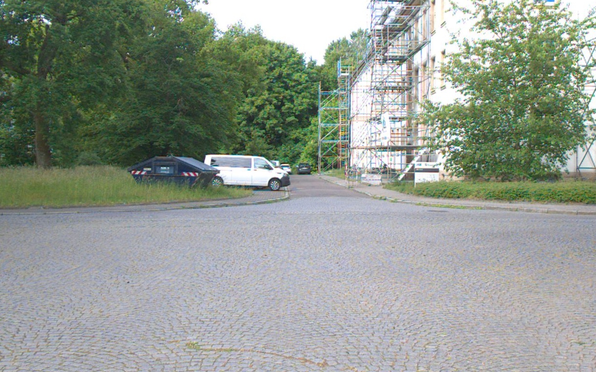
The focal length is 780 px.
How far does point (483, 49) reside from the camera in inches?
1548

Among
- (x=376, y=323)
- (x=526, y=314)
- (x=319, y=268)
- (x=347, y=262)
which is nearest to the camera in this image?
(x=376, y=323)

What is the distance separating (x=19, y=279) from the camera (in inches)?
400

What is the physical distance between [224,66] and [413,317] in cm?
6701

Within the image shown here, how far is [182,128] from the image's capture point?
203ft

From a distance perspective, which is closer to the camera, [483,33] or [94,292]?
[94,292]

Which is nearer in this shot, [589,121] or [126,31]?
[589,121]

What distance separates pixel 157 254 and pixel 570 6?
32.7 meters

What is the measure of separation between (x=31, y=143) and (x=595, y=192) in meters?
43.5

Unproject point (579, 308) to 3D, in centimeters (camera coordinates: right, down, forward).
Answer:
(304, 126, 834)

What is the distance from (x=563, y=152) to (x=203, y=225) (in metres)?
21.0

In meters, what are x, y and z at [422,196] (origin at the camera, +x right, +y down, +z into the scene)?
(5.63, 0.44, 34.99)

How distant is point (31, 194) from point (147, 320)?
21.6 m

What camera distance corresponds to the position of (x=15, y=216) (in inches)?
884

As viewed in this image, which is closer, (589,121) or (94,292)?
(94,292)

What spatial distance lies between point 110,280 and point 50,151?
4054 centimetres

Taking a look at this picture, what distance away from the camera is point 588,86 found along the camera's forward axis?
39331 mm

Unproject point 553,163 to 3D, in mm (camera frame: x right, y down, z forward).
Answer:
(10846, -910, 32542)

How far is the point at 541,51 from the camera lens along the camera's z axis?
32.2 metres

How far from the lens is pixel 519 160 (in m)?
33.9

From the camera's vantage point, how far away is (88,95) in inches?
1821

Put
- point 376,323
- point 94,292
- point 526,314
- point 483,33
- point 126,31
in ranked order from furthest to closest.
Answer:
point 126,31 → point 483,33 → point 94,292 → point 526,314 → point 376,323

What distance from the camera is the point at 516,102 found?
112 feet
